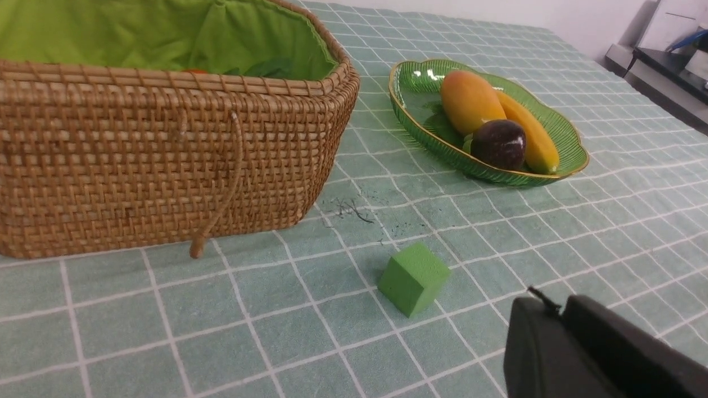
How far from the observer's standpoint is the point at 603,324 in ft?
0.327

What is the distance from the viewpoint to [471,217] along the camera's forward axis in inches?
19.08

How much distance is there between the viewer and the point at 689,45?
1296 mm

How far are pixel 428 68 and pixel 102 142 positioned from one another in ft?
1.552

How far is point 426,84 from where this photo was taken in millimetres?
665

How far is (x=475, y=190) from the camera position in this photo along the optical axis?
1.708 ft

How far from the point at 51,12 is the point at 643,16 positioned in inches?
52.16

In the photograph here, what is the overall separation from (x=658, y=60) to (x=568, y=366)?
139.8 centimetres

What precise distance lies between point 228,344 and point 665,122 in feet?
2.867

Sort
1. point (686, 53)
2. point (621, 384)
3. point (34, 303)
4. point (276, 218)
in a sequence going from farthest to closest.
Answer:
point (686, 53) → point (276, 218) → point (34, 303) → point (621, 384)

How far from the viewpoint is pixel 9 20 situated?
13.41 inches

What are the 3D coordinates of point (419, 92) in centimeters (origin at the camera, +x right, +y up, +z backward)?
(8.4, 13.5, -65.3)

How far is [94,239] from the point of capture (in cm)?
32.3

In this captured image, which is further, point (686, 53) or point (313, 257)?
point (686, 53)

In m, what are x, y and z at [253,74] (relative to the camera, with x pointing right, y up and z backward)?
(-0.086, 0.107, -0.441)

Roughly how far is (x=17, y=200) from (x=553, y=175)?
47.7 centimetres

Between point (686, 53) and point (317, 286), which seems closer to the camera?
point (317, 286)

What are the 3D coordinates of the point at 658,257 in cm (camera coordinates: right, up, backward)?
(31.4, -6.0, -52.7)

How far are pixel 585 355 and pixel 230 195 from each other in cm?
27.1

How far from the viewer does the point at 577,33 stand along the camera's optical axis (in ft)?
3.894

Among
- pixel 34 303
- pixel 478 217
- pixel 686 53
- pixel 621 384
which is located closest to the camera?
pixel 621 384

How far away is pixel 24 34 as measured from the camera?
1.160 ft
